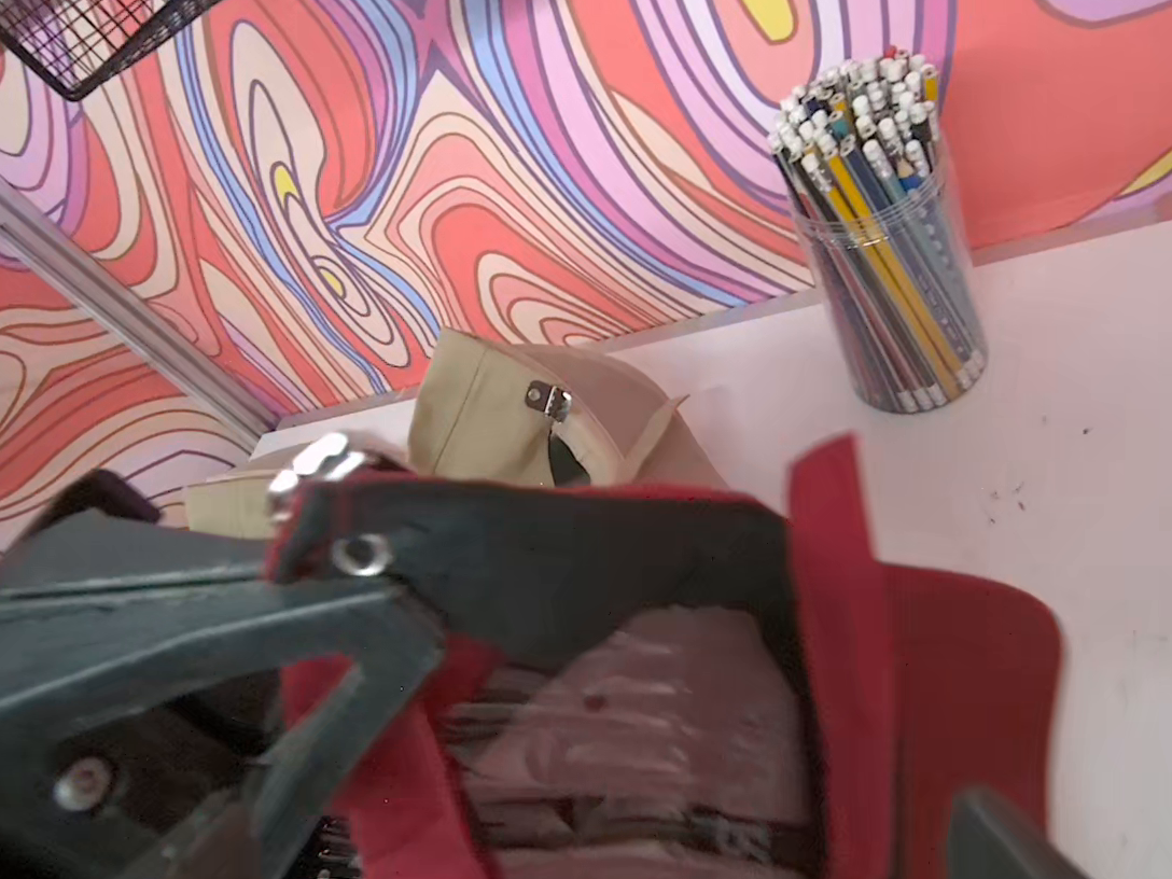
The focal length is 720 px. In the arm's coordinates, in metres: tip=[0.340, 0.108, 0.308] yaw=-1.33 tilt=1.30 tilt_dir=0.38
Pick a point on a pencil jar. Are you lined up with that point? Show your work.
Pencil jar: pixel (882, 241)
Going straight down, the gripper lands: below the image
Gap right in the image ≈ 0.081 m
Gap up in the image ≈ 0.301 m
Image right, in the arm's axes = (cos(yaw), sin(yaw)) = (cos(-1.33), sin(-1.33)) = (0.238, -0.971)
Image up, in the arm's axes = (-sin(yaw), cos(yaw)) = (0.971, 0.238)
Move = gap right × image right + gap up × image up = 0.081 × (0.238, -0.971) + 0.301 × (0.971, 0.238) = (0.312, -0.007) m
Target = tip + move = (0.340, 0.108) + (0.312, -0.007) = (0.652, 0.101) m
Distance to move = √(0.312² + (-0.007)²) = 0.312 m
Lined up (within 0.02 m)? 0.312 ≥ 0.02, so no
